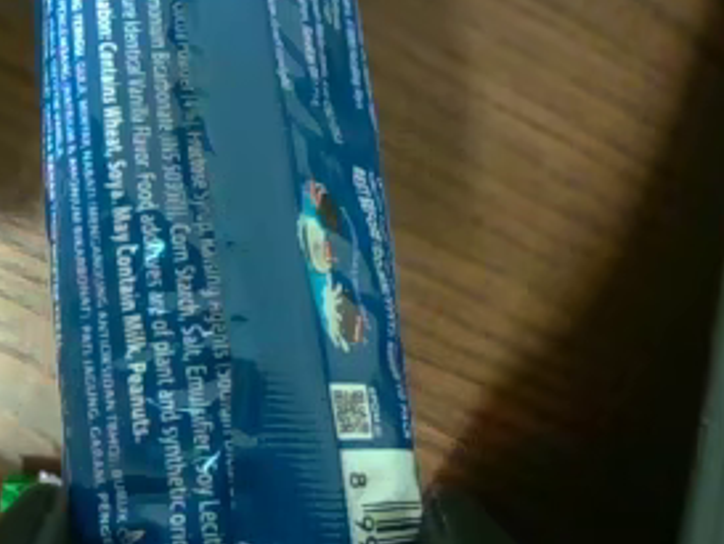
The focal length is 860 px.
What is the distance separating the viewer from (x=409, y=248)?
0.19 meters

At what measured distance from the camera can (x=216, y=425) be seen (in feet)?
0.27

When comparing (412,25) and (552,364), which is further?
(552,364)

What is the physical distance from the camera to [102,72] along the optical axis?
0.293 ft

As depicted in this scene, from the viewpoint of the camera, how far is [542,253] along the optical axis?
194 millimetres

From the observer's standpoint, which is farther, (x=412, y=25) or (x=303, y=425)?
(x=412, y=25)

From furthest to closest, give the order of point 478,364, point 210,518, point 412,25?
1. point 478,364
2. point 412,25
3. point 210,518

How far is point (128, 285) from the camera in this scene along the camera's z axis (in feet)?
0.28

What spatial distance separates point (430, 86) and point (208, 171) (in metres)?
0.10

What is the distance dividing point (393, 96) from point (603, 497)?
0.353 ft

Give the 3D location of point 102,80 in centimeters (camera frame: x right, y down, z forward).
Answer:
(-2.8, -2.1, 8.9)

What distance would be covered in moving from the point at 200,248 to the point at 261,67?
0.073ft

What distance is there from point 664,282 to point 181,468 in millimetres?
150

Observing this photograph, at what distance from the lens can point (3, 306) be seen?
16.4cm

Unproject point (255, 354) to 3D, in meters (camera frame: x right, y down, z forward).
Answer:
(-0.011, 0.008, 0.085)

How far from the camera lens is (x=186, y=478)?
0.08m

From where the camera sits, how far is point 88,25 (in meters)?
0.09

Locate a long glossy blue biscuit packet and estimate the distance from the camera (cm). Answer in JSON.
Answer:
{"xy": [205, 200], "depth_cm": 8.7}
